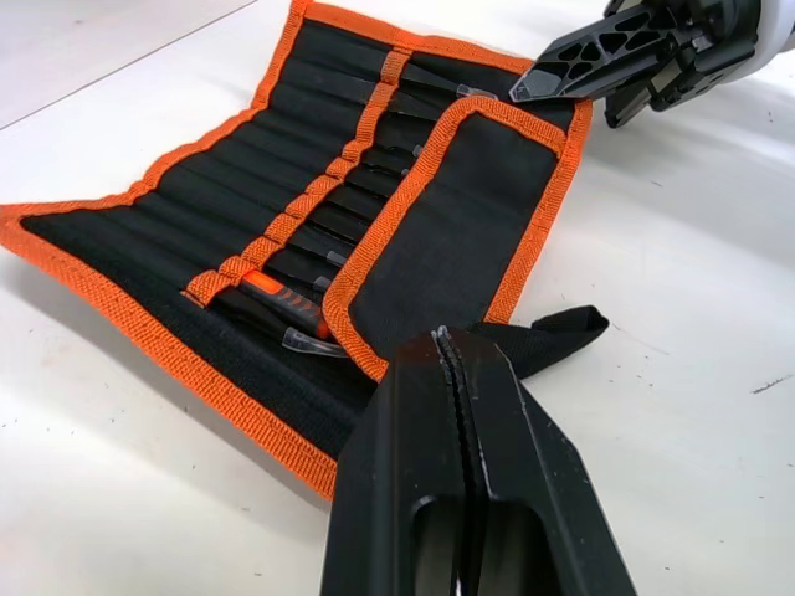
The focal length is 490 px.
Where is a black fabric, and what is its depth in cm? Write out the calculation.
Position in the image: (437, 276)
Endpoints: (405, 216), (502, 276)
Size in the image = √((502 − 405)² + (276 − 216)²) = 114 px
Actual size ≈ 4.5 cm
Distance from the camera = focal length × actual size / size in the image = 490 × 4.5 / 114 = 19.3 cm
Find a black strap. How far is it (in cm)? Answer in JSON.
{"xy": [555, 335], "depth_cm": 16.3}
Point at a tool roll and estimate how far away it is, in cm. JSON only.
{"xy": [379, 189], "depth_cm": 21.0}
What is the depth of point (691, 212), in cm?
22.9
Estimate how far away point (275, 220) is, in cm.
19.5
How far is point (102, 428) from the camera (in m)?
0.149
